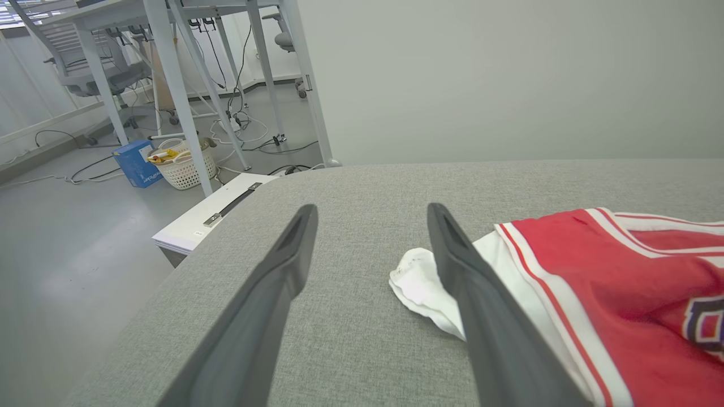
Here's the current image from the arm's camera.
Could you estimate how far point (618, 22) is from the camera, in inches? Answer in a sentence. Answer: The depth of point (618, 22) is 16.5 inches.
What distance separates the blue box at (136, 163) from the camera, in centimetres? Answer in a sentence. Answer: The blue box at (136, 163) sits 128.7 centimetres from the camera.
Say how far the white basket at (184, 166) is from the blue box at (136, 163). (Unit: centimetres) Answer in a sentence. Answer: Measured point to point, the white basket at (184, 166) and the blue box at (136, 163) are 32.1 centimetres apart.
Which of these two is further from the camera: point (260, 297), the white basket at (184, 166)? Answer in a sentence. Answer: In terms of distance to the camera, between point (260, 297) and the white basket at (184, 166) the larger belongs to the white basket at (184, 166).
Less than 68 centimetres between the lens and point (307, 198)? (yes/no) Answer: Yes
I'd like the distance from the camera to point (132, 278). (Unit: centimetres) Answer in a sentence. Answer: The distance from the camera to point (132, 278) is 82.9 centimetres.
